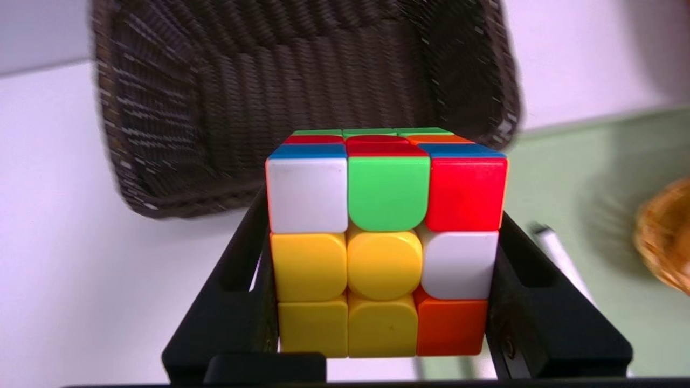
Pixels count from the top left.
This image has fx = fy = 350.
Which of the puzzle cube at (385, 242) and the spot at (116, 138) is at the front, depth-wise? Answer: The puzzle cube at (385, 242) sits closer.
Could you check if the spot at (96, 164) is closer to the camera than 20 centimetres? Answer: No
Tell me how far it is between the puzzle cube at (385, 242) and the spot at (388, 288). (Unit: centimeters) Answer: 1.4 centimetres or so.
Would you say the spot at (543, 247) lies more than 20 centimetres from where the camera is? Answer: Yes
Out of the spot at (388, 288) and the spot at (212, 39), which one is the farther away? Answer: The spot at (212, 39) is the farther one.
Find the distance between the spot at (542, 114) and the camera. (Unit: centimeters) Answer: The camera is 33.9 centimetres from the spot at (542, 114).
